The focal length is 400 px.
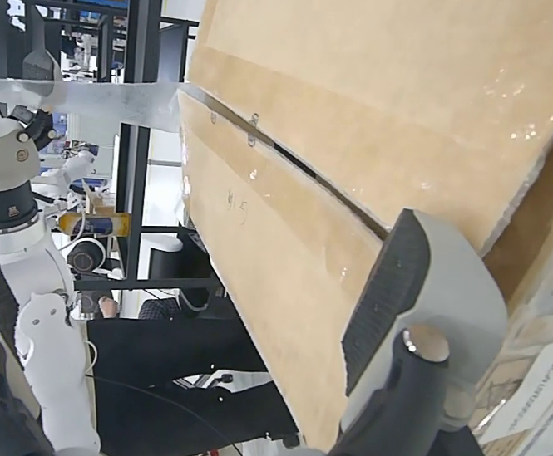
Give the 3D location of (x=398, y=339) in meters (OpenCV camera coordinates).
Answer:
(0.021, 0.021, 0.080)

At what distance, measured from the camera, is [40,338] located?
0.384 meters

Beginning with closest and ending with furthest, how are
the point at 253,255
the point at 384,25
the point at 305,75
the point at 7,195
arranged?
the point at 384,25 → the point at 305,75 → the point at 253,255 → the point at 7,195

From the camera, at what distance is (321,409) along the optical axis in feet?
0.528

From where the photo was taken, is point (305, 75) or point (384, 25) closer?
point (384, 25)

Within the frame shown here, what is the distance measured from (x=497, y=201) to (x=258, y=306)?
132 millimetres

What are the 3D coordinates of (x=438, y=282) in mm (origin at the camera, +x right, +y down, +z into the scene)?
(30, 11, 84)

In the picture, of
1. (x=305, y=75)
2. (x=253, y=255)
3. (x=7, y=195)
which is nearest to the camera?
(x=305, y=75)

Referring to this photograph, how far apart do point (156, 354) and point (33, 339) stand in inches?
22.01

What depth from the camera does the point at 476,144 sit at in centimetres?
10.5

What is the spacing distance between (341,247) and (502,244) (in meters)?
0.056

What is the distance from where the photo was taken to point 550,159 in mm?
103

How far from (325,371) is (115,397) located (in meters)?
0.803

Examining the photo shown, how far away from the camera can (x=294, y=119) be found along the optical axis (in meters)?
0.172

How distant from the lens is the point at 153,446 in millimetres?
830

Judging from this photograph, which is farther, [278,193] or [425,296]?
[278,193]

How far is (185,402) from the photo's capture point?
0.877 meters

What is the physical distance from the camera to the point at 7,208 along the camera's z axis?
1.089 ft

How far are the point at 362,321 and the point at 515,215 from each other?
0.045 metres

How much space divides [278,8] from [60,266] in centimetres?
34.6

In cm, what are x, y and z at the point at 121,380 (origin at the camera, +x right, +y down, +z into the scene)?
(-34.0, 34.2, 86.1)

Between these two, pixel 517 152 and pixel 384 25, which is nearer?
pixel 517 152

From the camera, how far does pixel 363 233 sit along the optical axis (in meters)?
0.142
